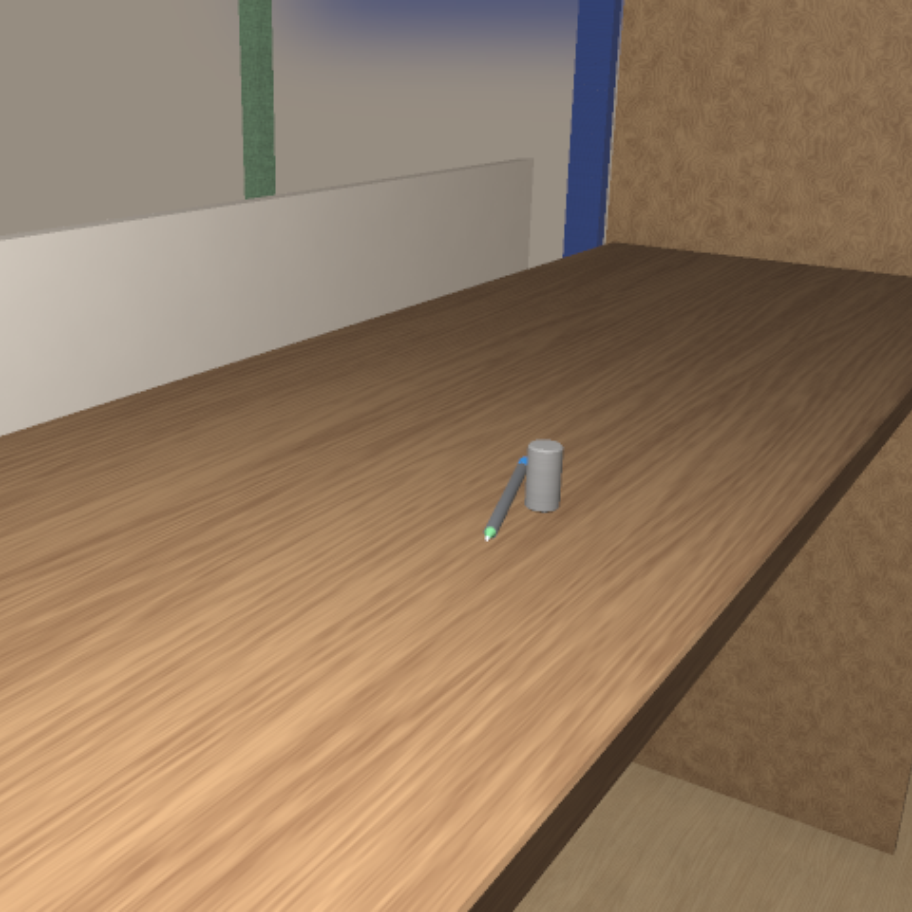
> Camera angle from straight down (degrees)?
70°.
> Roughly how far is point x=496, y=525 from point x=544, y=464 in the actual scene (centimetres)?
5 cm.
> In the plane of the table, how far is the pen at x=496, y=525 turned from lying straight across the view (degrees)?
77°.
